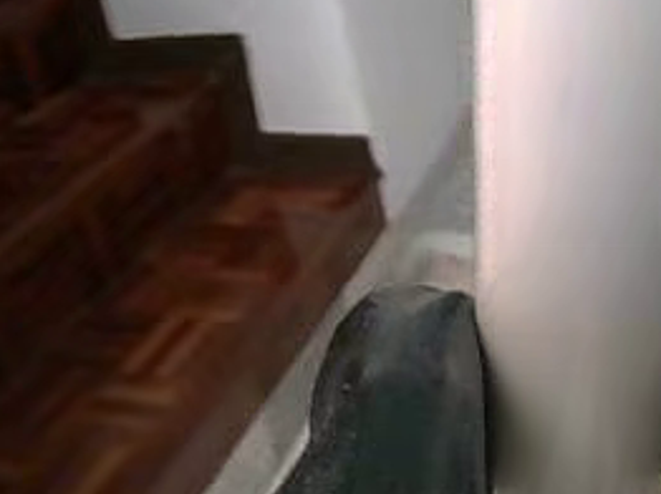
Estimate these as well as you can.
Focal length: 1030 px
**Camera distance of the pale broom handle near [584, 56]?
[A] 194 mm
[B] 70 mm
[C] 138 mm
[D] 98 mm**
B

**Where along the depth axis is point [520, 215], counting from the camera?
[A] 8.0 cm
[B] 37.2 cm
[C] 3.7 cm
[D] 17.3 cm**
A

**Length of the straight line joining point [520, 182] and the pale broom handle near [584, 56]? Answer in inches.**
0.5 in

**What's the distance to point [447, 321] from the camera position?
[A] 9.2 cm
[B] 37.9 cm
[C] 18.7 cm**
A

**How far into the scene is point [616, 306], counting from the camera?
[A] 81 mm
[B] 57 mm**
A

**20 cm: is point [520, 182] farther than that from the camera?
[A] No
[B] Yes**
A

